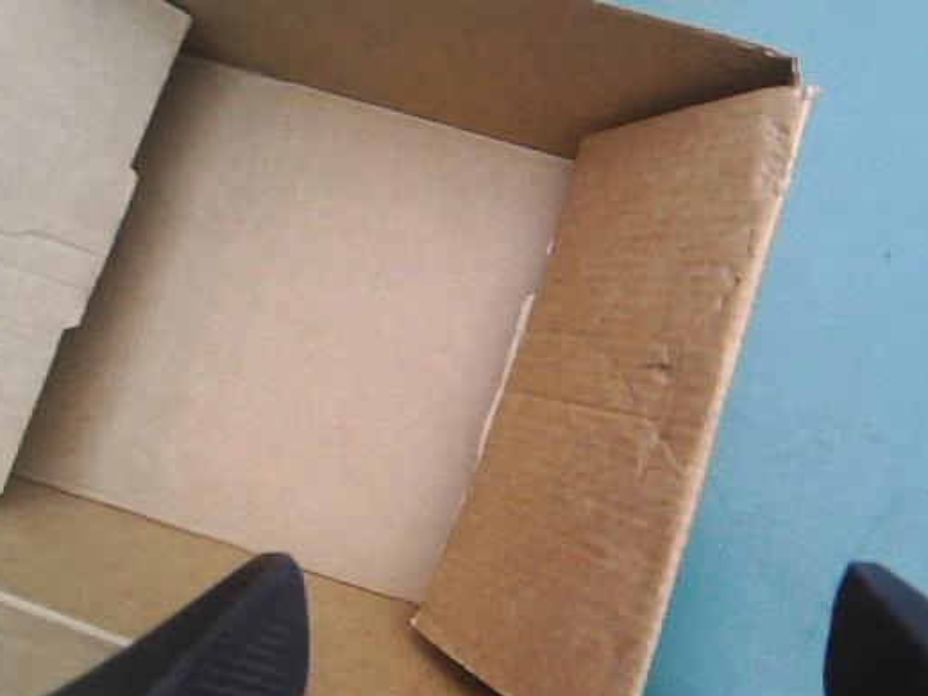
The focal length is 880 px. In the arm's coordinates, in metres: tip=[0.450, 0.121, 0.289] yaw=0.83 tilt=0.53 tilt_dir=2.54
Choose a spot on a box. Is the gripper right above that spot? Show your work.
Box: pixel (408, 335)
Where the gripper would land: (594, 584)
Error right in the image ≈ -0.075 m
Error up in the image ≈ 0.085 m
Image right, in the arm's axes = (cos(yaw), sin(yaw)) = (cos(0.83), sin(0.83)) = (0.675, 0.738)
Image up, in the arm's axes = (-sin(yaw), cos(yaw)) = (-0.738, 0.675)
Move = error right × image right + error up × image up = -0.075 × (0.675, 0.738) + 0.085 × (-0.738, 0.675) = (-0.113, 0.002) m
Target = tip + move = (0.450, 0.121) + (-0.113, 0.002) = (0.337, 0.123) m
Length of the move = √((-0.113)² + 0.002²) = 0.113 m
Lined up (within 0.02 m)? 0.113 ≥ 0.02, so no
